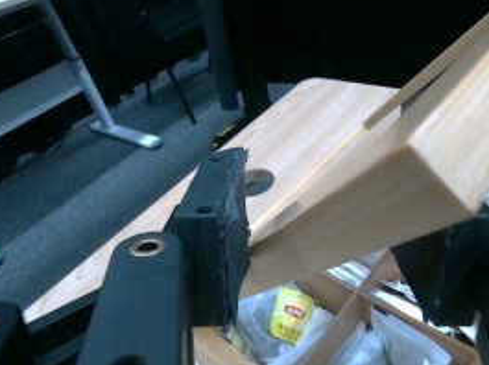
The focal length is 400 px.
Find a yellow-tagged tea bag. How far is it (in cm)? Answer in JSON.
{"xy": [294, 306], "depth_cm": 25.7}
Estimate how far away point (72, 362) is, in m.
0.063
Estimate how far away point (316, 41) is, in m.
1.229
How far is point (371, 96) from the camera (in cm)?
55.7
